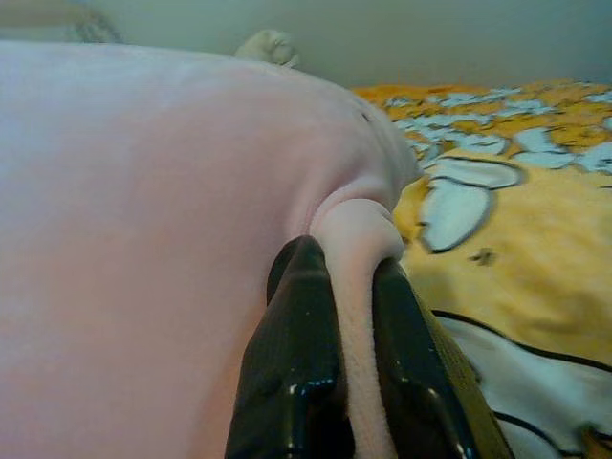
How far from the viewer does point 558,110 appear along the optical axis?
0.972 meters

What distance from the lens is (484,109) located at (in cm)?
108.4

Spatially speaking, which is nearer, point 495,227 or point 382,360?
point 382,360

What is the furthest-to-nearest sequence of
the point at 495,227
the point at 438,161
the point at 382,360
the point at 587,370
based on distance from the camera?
the point at 438,161 → the point at 495,227 → the point at 587,370 → the point at 382,360

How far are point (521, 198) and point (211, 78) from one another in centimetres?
39.0

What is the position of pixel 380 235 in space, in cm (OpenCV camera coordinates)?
(1.5, 0.2, 7.8)

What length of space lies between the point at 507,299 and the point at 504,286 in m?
0.015

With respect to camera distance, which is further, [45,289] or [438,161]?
[438,161]

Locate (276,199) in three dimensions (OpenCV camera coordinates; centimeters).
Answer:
(-0.8, -0.8, 11.3)

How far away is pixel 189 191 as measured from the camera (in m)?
0.111

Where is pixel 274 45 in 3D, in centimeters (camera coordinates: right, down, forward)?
(-10.5, -61.2, 130.5)

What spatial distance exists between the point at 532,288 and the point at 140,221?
1.227 ft

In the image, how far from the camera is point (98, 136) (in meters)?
0.121

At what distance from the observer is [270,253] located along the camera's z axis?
4.18 inches

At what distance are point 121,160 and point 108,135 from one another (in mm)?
12

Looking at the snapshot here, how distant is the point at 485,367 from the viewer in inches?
13.80

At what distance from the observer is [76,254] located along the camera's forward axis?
9.8cm

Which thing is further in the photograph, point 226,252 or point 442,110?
point 442,110

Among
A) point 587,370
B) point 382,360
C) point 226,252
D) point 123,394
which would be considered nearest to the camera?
point 382,360

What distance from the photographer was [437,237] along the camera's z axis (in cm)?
42.9

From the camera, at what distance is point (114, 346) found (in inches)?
3.41

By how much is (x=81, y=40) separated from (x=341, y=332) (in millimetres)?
1578

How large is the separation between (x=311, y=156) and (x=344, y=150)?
0.011 meters
